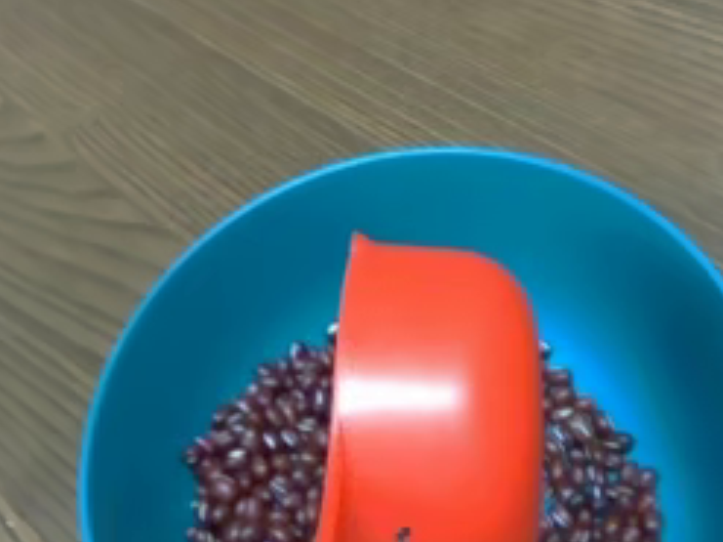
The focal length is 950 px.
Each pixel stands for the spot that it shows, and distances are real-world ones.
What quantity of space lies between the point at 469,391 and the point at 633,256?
13.6cm

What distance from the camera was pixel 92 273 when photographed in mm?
408

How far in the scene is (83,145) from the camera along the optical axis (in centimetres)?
45.6

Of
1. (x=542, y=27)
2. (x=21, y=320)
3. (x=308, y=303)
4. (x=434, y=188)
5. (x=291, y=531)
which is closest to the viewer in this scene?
(x=291, y=531)

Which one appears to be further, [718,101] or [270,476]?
[718,101]

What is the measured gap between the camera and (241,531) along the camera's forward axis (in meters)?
0.257

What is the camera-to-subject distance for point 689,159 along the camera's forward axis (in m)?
0.390

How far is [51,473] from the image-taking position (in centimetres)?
35.4

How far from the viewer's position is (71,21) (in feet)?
1.691

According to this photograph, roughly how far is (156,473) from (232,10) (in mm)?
303

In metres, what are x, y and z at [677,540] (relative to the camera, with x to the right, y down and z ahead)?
(0.084, 0.071, 0.250)

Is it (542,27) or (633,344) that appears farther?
(542,27)

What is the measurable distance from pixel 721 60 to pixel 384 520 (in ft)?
1.140

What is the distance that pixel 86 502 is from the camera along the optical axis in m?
0.229

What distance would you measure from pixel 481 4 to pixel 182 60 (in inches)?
5.92

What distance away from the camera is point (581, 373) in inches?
11.38

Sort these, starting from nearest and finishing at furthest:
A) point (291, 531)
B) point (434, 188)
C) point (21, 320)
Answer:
point (291, 531), point (434, 188), point (21, 320)

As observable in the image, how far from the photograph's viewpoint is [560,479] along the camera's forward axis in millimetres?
271

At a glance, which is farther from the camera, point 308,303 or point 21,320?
point 21,320

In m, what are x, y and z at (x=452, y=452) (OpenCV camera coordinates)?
(0.013, 0.026, 0.133)

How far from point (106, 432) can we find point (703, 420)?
0.507ft

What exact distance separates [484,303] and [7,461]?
274mm

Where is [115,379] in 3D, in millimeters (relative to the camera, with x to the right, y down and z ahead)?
(-65, 29, 251)
